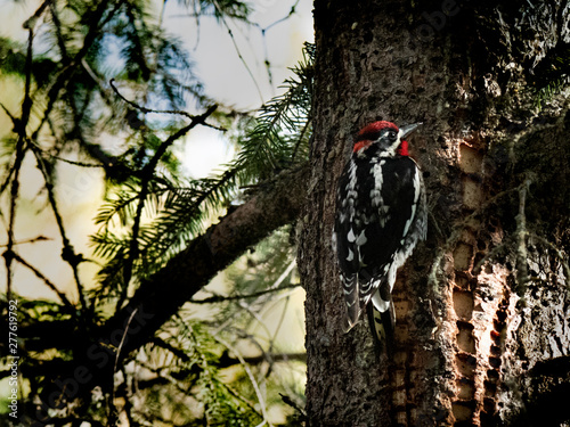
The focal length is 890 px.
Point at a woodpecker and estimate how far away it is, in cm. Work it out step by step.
Position in the image: (376, 223)
Edges: (379, 344), (388, 123)
Span in the image = sqrt((388 - 379)**2 + (344 - 123)**2) = 221 px
True span ~ 18.5 cm
Depth = focal length * true span / span in the image = 890 * 18.5 / 221 = 74.5 cm
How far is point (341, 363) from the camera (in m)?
0.710
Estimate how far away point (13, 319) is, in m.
0.890
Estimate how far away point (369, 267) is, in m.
0.723
